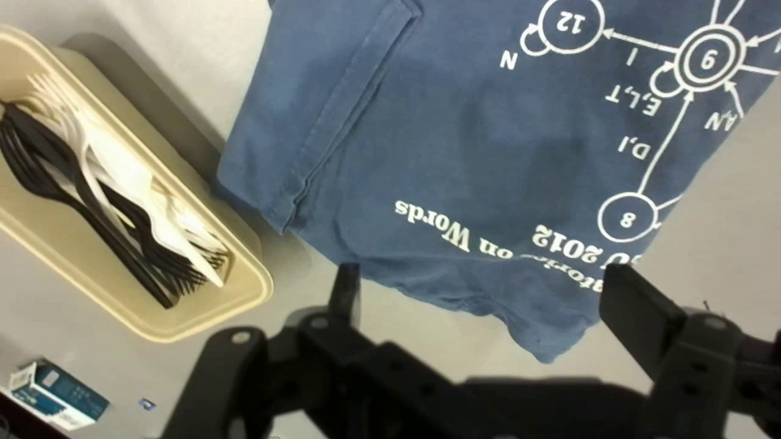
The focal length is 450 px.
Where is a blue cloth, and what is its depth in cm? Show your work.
Pixel: (476, 139)
Endpoints: (218, 181), (691, 181)
Size in pixels = 691 − 218 = 473 px
Physical size ≈ 25.7 cm
Distance from the camera = focal length × physical size / size in pixels = 450 × 25.7 / 473 = 24.5 cm
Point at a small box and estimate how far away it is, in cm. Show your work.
Pixel: (44, 388)
Endpoints: (42, 415), (70, 375)
Size in pixels = √((70 − 42)² + (415 − 375)²) = 49 px
Physical size ≈ 5.7 cm
Distance from the camera = focal length × physical size / size in pixels = 450 × 5.7 / 49 = 52.3 cm
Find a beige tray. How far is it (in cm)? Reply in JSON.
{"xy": [47, 226], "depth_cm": 35.1}
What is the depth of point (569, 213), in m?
0.24
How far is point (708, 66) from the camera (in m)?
0.19
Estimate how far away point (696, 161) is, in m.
0.21
